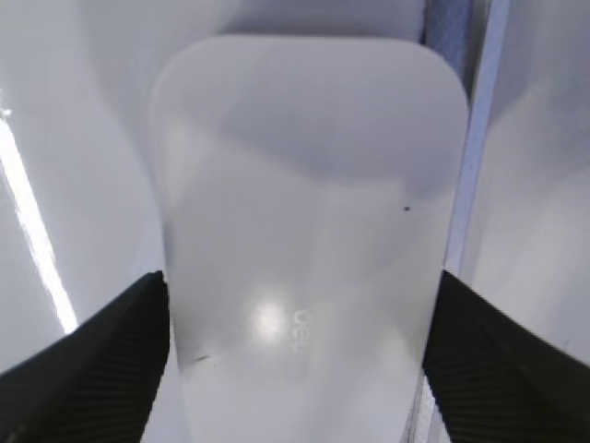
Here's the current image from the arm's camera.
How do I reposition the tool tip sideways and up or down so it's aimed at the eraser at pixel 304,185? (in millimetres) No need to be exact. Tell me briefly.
3mm to the right and 36mm up, then it's aligned.
